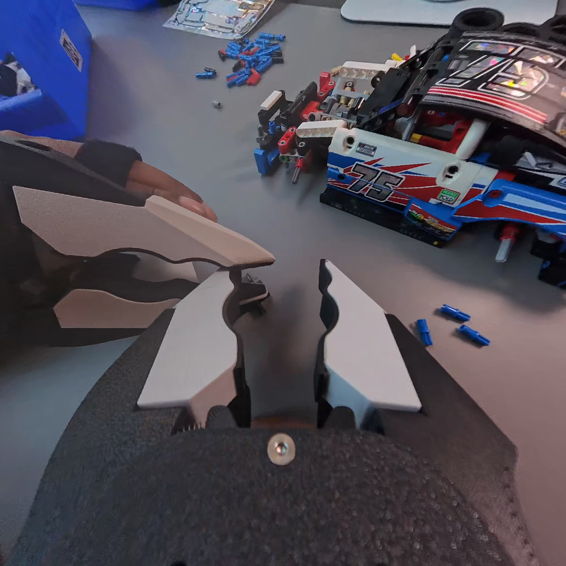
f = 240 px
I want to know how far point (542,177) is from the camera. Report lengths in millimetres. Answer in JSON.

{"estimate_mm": 118}

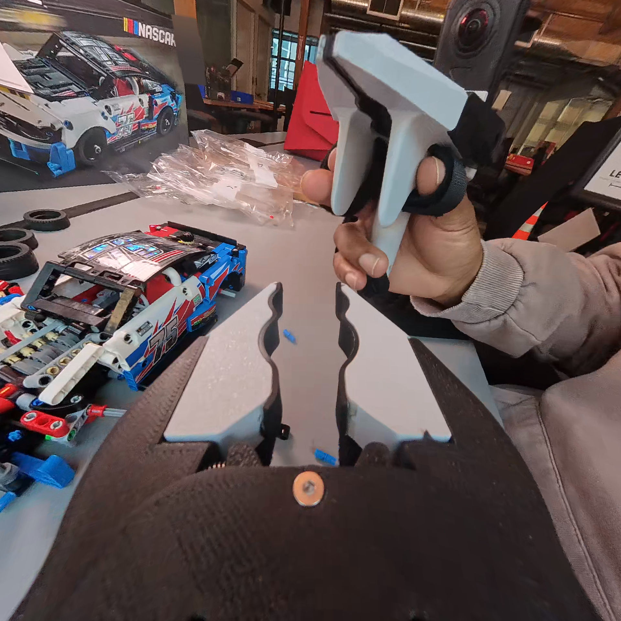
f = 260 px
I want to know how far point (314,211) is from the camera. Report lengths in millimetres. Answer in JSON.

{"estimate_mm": 604}

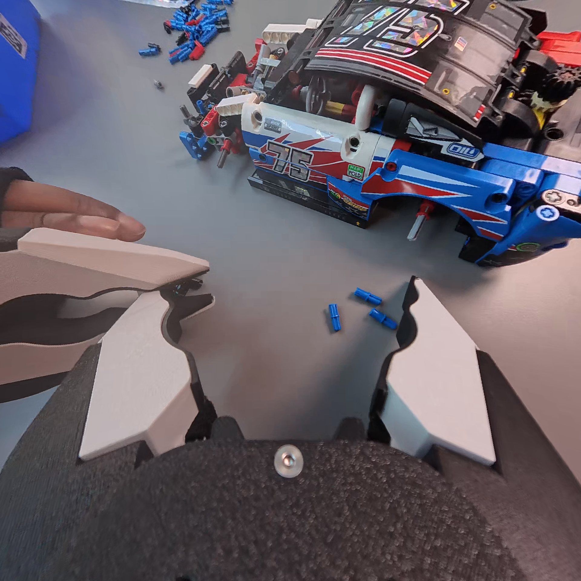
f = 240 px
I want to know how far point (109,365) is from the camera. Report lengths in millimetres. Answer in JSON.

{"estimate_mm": 74}

